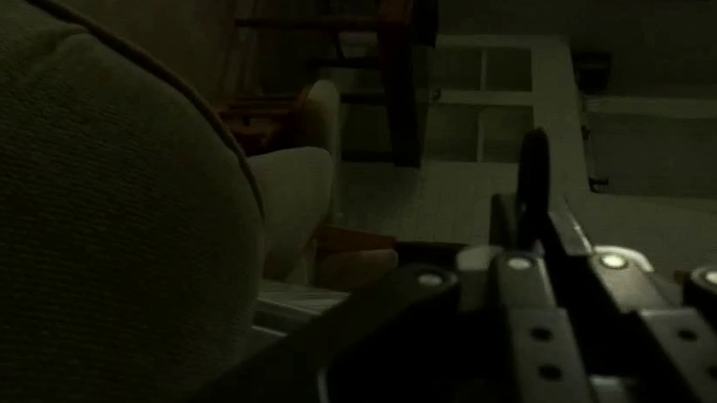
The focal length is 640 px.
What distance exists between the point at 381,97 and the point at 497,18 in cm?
88.3

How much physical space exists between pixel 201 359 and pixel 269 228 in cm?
74.5

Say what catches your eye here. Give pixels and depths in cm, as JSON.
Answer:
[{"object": "sofa", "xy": [64, 216], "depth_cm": 24.6}]

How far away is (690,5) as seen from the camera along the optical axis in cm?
281.1

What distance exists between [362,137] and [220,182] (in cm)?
229.9

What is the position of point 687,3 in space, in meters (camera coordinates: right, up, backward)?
(1.523, 0.919, -2.804)

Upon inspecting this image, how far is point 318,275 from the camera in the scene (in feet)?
4.67

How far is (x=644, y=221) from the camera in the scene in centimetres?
231.5

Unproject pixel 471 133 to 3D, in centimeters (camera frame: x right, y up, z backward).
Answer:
(49.3, 29.5, -273.1)

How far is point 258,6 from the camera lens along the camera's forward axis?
7.149ft

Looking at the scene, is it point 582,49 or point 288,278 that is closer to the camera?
point 288,278

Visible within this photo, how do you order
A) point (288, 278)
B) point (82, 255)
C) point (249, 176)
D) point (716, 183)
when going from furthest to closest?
point (716, 183), point (288, 278), point (249, 176), point (82, 255)

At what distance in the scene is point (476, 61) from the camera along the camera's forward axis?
304.4 cm

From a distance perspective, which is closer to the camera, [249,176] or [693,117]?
[249,176]

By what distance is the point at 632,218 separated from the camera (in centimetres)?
231.8

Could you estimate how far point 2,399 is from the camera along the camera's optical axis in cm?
20.8

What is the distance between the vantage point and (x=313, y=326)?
108 mm

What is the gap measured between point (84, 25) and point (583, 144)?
98.83 inches
